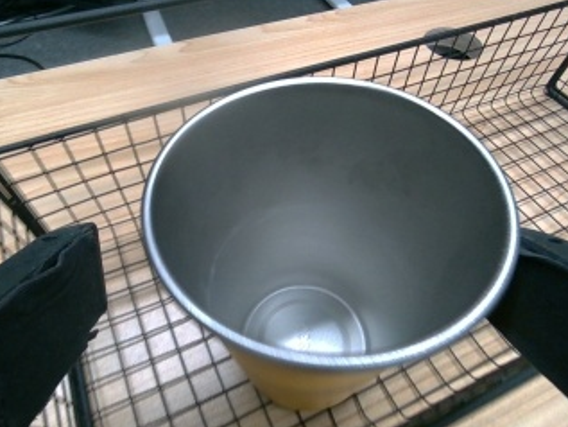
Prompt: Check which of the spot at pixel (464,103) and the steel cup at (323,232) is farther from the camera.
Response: It's the spot at pixel (464,103).

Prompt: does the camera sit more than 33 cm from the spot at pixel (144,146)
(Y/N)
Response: N

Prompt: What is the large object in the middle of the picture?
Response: A metal cup

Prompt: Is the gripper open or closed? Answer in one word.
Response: Open

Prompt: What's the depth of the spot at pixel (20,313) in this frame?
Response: Estimated at 5.8 cm.

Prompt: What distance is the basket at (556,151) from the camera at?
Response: Somewhere near 27.3 cm.

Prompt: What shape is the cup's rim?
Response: The cup's rim is round.

